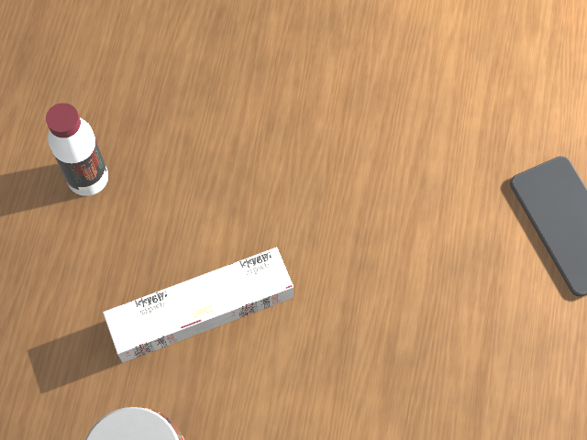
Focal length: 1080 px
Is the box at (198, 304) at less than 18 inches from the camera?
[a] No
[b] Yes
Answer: [a]
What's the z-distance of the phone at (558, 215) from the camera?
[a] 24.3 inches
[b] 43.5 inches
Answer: [b]
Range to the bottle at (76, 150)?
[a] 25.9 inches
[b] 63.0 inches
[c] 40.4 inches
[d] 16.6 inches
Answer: [c]
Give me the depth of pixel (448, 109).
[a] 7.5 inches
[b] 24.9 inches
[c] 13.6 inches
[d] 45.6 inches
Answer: [d]
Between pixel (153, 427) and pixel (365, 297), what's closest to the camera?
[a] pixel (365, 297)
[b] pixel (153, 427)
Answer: [b]
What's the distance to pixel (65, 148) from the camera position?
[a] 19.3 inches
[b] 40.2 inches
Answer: [b]
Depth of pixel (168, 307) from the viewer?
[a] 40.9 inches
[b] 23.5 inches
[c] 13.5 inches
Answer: [a]
